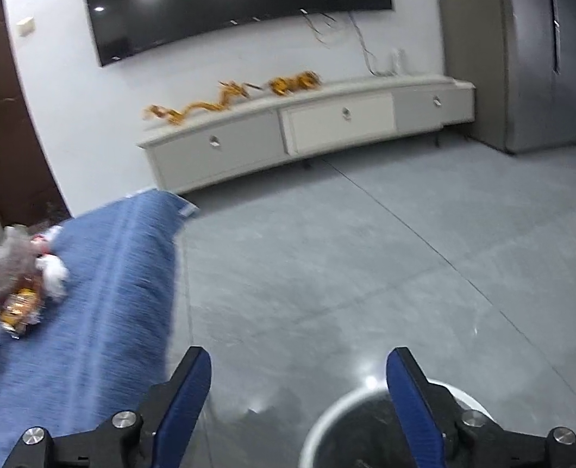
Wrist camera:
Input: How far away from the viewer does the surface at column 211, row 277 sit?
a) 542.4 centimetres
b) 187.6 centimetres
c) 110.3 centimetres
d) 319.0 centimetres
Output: c) 110.3 centimetres
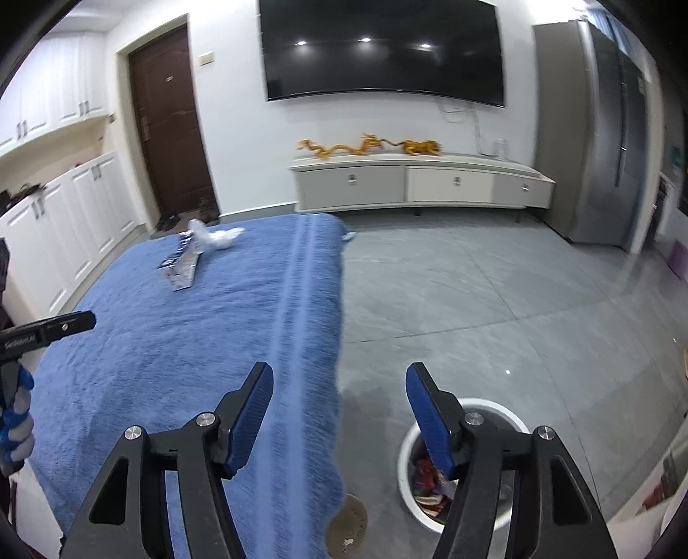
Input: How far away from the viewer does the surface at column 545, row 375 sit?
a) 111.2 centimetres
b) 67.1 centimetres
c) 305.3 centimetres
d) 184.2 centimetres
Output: b) 67.1 centimetres
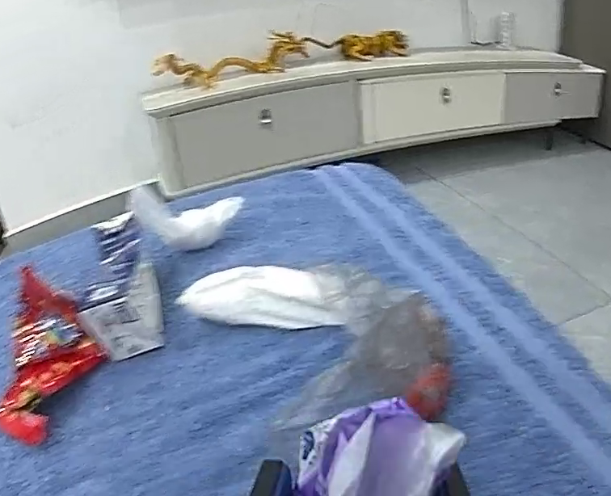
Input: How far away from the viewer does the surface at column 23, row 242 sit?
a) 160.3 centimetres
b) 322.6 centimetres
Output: a) 160.3 centimetres
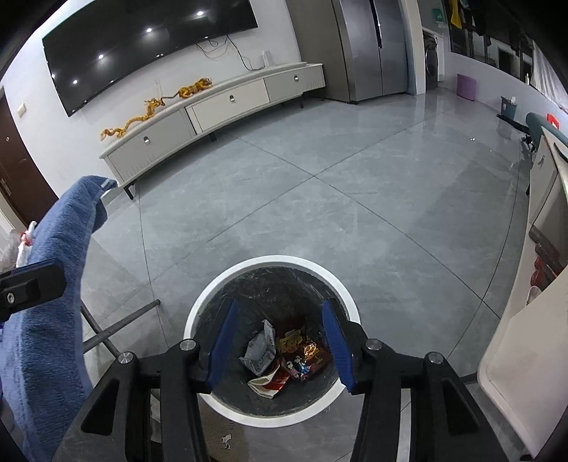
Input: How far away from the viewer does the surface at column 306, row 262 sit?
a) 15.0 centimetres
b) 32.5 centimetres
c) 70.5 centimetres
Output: b) 32.5 centimetres
